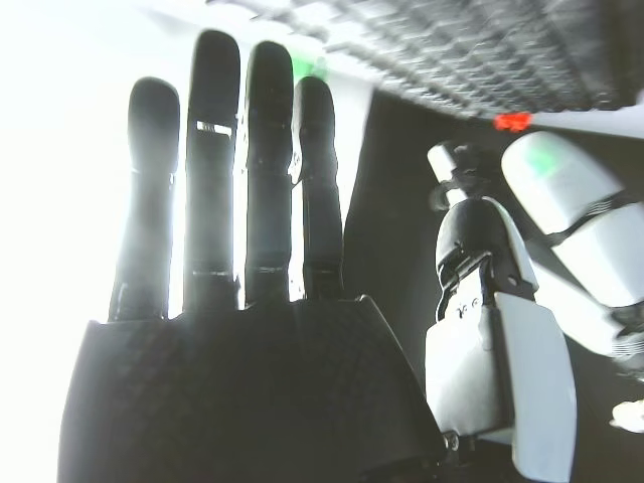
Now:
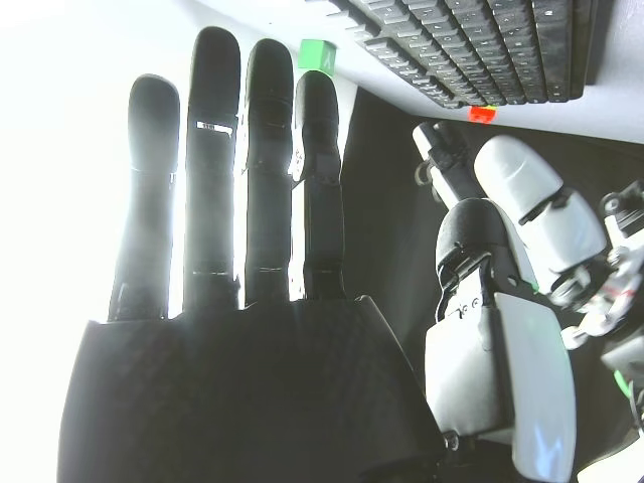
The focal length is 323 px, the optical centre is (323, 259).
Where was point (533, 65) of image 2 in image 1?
[563, 70]
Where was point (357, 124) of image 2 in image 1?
[374, 131]
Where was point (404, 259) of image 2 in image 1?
[431, 276]
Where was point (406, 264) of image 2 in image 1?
[433, 281]
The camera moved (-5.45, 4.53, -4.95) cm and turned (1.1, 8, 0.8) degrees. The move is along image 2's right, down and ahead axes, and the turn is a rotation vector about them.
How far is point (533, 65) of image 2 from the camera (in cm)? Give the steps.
In image 1: (563, 70)
Lens distortion: too large to triangulate
Depth by eye ≈ 22.4 cm
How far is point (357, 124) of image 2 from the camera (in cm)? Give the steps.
In image 1: (374, 131)
Lens distortion: small
Without the rotation = (374, 131) rotated by (-1.1, -8, -0.8) degrees = (327, 139)
Parallax in x = 327 - 357 = -30 px
Pixels from centre = 327 - 323 = 4 px
Depth = (focal length × move right - pixels from centre × move ahead) / parallax = (323 × (-5.45) - 4 × (-4.95)) / (-30) = (-1760.35 - (-19.8)) / (-30) = -1740.55 / (-30) = 58.0 cm
